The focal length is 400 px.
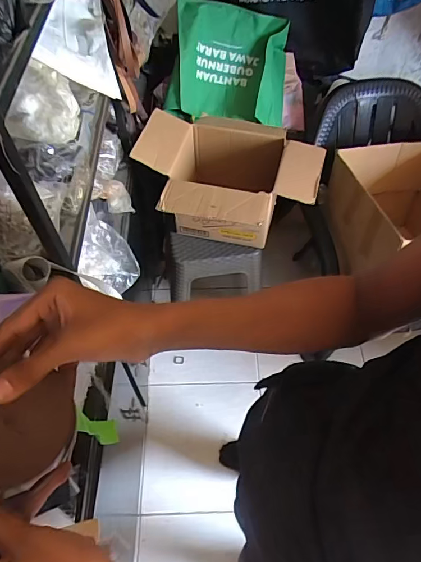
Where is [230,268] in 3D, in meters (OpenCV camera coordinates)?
(0.063, -0.038, 1.205)

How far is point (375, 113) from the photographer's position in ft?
4.32

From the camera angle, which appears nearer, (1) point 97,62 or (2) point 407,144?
(1) point 97,62

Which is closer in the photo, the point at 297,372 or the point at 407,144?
the point at 297,372

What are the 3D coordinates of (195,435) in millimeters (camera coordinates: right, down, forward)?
(-50, 519, 1359)

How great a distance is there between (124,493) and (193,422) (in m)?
0.30

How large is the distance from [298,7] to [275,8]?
71mm

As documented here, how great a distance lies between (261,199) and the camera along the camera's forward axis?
38.69 inches

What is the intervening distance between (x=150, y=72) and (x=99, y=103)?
0.58 metres

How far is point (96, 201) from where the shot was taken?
900 millimetres

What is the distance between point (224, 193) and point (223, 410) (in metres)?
0.76

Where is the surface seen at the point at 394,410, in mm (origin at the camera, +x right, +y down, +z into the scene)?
(159, 111, 342)

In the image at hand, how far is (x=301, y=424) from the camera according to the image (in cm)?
43.3

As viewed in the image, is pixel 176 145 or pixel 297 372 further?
pixel 176 145

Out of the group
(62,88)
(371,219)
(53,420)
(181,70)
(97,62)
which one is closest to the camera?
(53,420)

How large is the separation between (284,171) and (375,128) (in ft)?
1.85

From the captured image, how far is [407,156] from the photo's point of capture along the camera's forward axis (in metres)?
1.27

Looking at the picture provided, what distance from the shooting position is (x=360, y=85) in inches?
50.12

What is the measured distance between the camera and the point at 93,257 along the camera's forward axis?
778 millimetres

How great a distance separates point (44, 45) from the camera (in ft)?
1.94

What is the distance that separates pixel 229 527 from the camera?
120.7 centimetres

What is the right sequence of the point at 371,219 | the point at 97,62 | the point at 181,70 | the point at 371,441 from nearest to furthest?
the point at 371,441 → the point at 97,62 → the point at 371,219 → the point at 181,70

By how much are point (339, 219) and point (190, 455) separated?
0.91 meters
